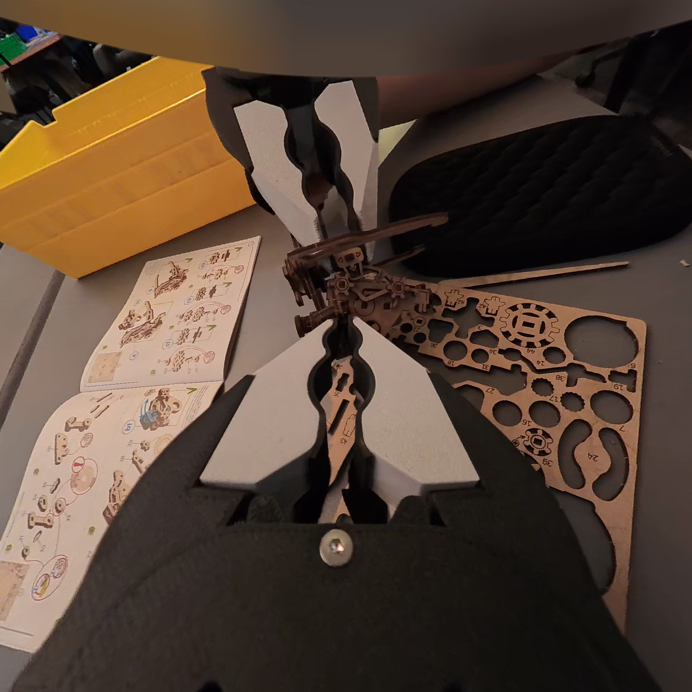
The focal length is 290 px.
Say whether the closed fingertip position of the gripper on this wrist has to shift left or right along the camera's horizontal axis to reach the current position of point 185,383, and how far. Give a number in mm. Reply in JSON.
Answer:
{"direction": "left", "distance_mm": 121}

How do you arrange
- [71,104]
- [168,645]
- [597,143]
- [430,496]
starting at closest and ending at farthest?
[168,645], [430,496], [597,143], [71,104]

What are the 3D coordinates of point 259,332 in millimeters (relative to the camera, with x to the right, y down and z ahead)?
(-67, -10, 225)

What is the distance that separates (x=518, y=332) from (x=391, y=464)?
0.448ft

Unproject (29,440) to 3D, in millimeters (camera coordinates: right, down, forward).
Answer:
(-256, 77, 235)

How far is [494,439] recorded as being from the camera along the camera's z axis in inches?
2.90

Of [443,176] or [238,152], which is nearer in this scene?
[238,152]

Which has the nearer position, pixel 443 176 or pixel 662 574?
pixel 662 574

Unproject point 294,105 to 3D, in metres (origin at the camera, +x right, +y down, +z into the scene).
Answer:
(-0.031, -0.143, 0.172)

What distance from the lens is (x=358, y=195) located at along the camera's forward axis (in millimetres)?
145

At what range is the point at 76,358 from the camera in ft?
0.89

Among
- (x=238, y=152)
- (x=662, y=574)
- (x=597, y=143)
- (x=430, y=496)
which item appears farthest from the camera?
(x=597, y=143)

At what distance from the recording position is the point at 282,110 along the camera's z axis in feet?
0.50

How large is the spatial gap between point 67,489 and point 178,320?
13.9 cm

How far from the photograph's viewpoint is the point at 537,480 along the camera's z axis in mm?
64

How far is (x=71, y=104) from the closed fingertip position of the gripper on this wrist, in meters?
0.48

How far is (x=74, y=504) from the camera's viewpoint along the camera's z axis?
18.8 cm

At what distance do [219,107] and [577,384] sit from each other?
23.4cm

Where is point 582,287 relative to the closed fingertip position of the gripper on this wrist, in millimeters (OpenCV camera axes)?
(141, -21, 19)

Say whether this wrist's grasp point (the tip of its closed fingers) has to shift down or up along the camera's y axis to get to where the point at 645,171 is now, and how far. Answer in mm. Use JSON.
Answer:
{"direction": "up", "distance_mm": 92}

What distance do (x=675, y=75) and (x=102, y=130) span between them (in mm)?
1907

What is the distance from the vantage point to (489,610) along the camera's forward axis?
4.3 centimetres

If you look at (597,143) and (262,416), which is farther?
(597,143)

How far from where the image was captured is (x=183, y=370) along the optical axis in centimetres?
22.2

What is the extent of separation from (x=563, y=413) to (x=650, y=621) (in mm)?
75

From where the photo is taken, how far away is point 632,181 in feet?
0.58

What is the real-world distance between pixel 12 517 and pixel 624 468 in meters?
0.36
